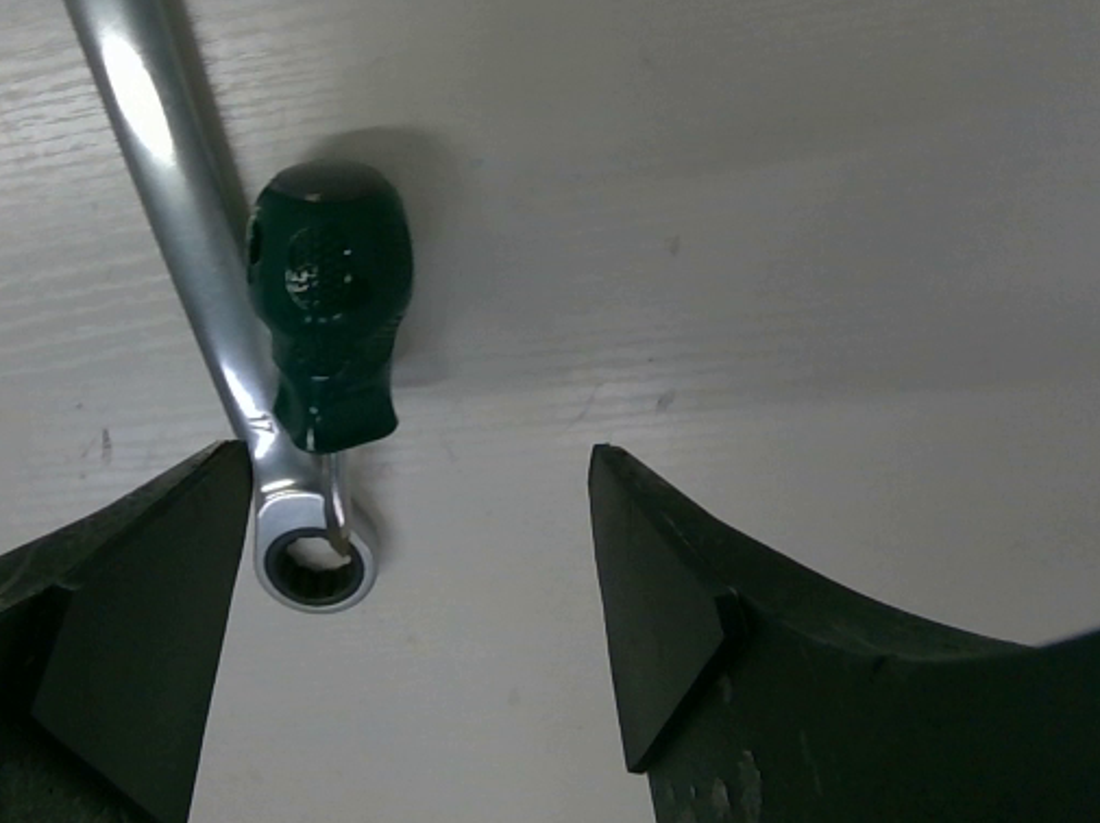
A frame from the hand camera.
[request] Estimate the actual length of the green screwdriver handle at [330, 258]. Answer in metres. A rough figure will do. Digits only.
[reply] 0.06
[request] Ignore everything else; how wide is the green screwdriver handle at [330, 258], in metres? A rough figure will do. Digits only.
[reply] 0.03
